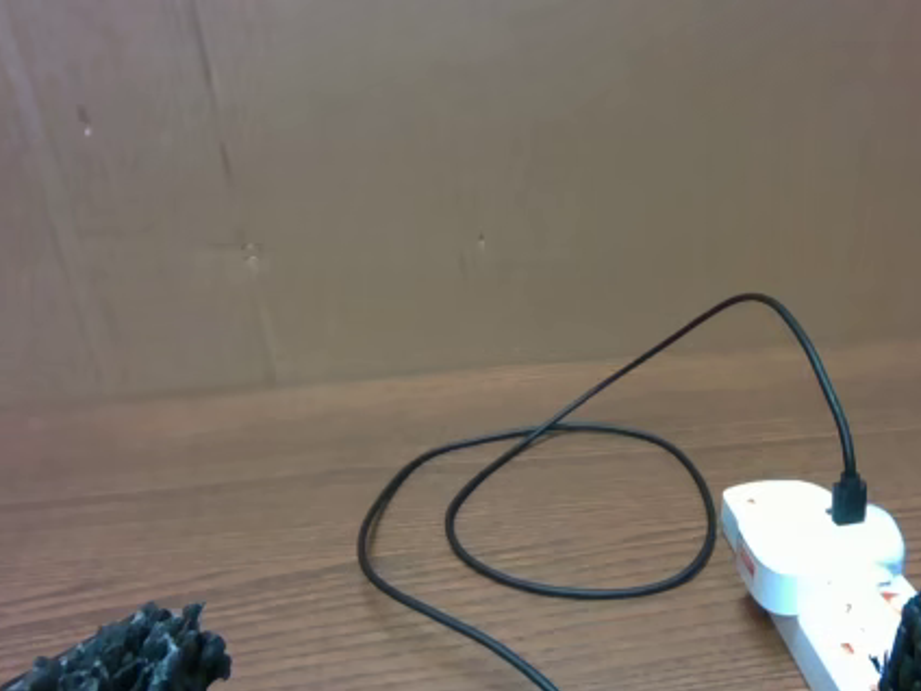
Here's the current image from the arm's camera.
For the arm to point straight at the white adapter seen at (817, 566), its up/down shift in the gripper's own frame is 12.4 centimeters down.
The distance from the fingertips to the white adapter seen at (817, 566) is 24.1 centimeters.
